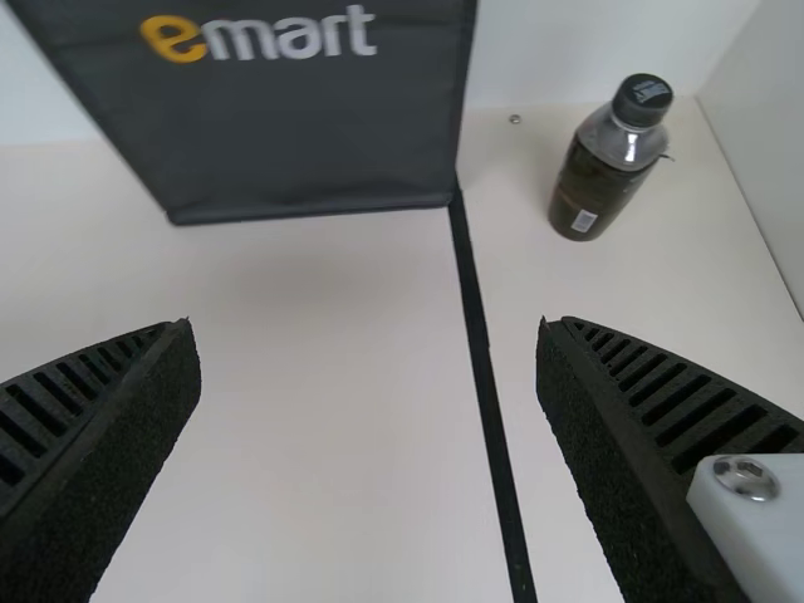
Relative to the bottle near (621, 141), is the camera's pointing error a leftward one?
Yes.
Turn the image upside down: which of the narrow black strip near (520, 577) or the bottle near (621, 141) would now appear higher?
The narrow black strip.
